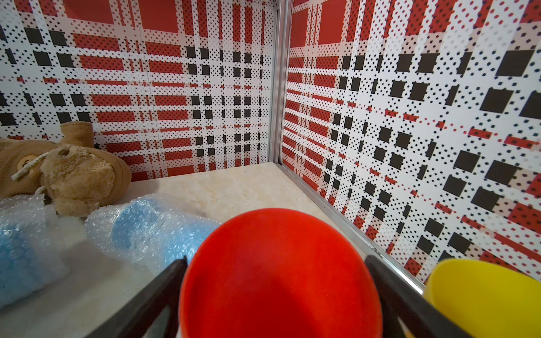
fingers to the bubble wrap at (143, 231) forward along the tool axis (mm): 120
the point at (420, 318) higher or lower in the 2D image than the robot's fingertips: lower
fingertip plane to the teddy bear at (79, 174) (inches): 8.3
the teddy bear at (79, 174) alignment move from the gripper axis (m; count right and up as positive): [-0.324, -0.064]
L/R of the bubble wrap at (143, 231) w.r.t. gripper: left
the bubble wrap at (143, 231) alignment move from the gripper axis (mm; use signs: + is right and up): [-168, -92]
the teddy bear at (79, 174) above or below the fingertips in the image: above
